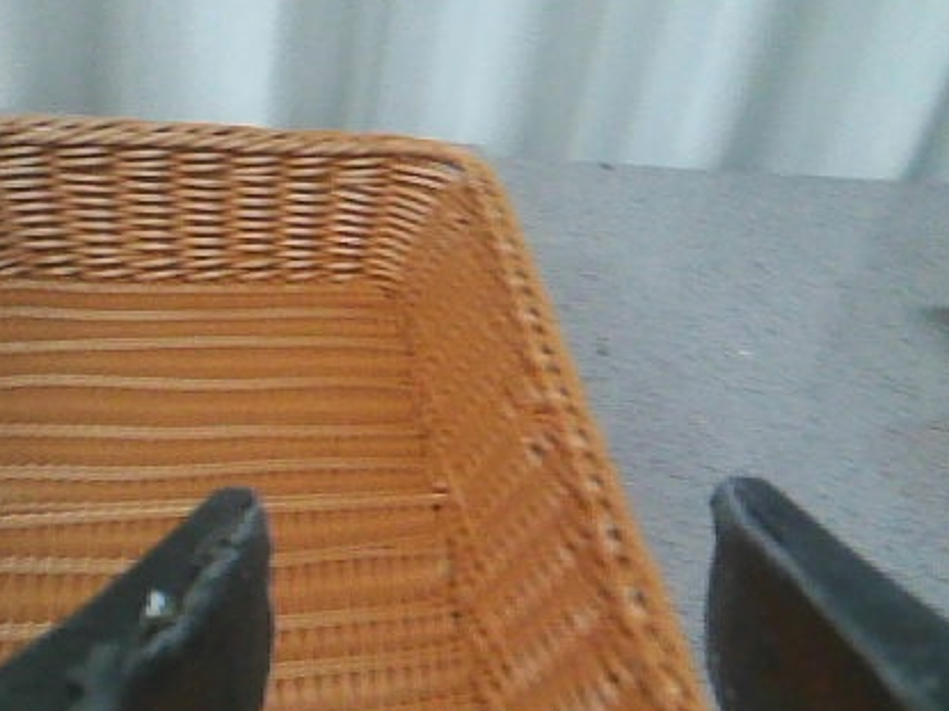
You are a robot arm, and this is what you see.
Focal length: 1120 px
The TCP must translate sideways to align with the brown basket located at 193,456, by 96 millimeters left.
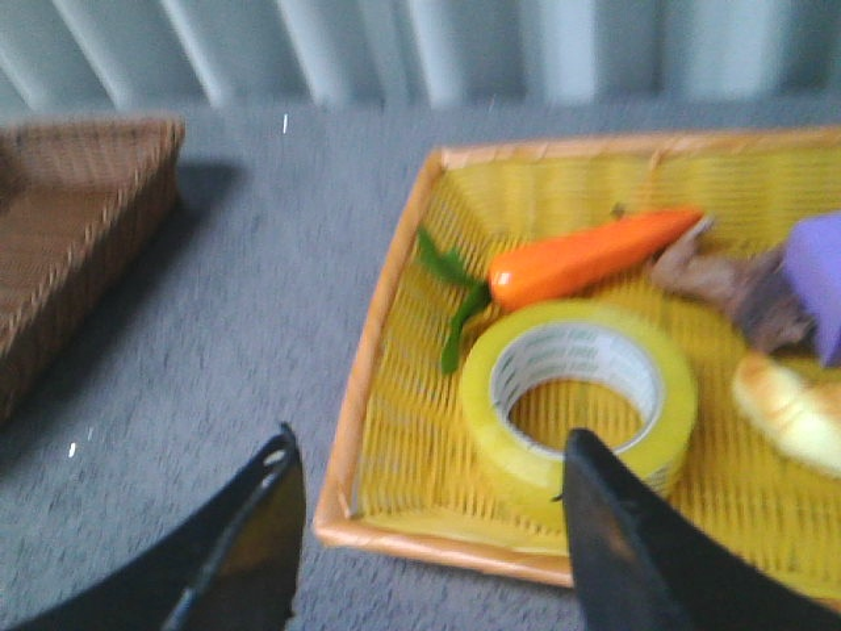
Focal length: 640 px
The TCP must translate sideways to align with the carrot toy located at 591,257, by 104 millimeters right.
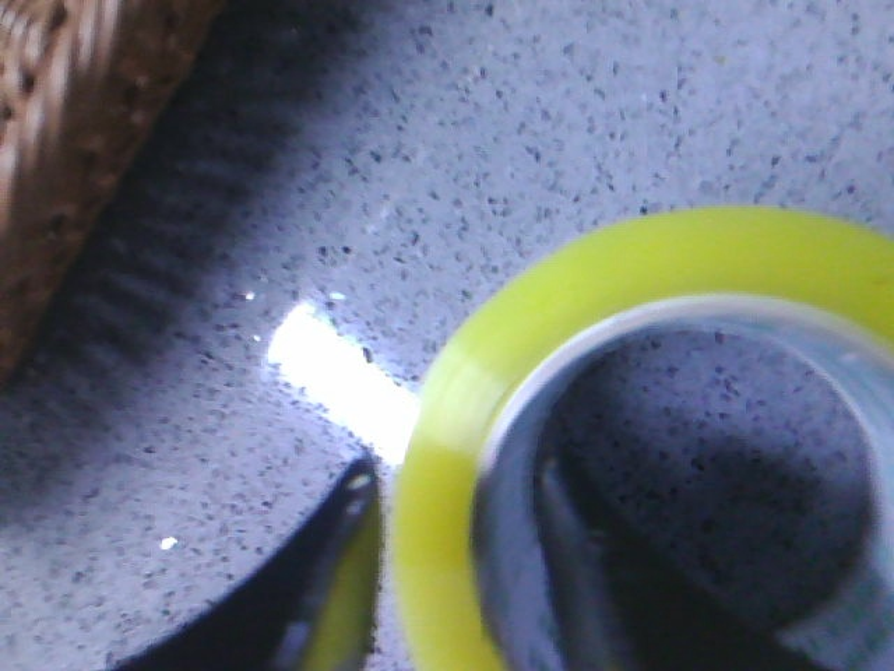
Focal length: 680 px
The TCP must translate sideways to align with the tape located at 671,246, by 39 millimeters right.
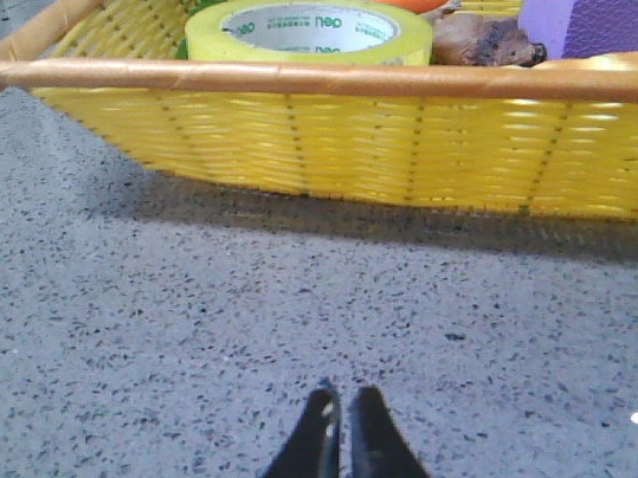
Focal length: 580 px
The TCP must translate sideways to align with the purple block located at 597,24, by 137 millimeters right.
